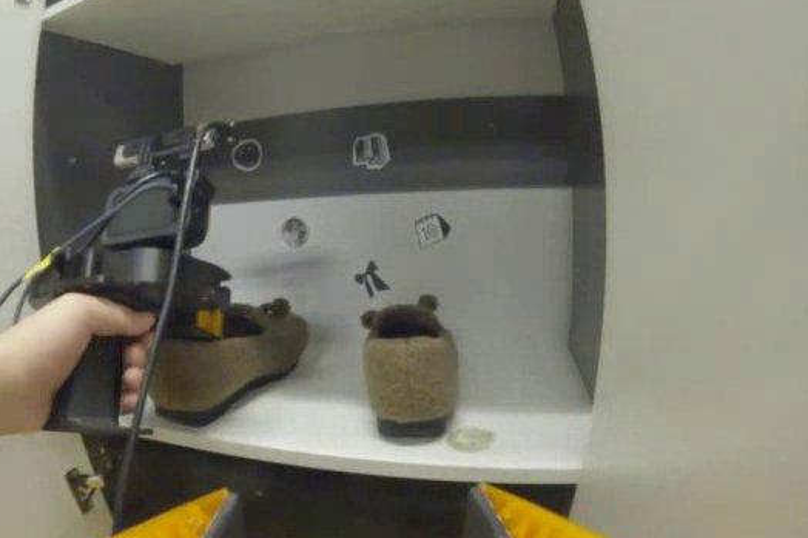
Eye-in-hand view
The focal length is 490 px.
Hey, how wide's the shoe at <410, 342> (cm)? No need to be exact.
around 7 centimeters
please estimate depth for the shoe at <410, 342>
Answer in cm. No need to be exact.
around 35 centimeters
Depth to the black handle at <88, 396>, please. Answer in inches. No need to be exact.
around 11 inches
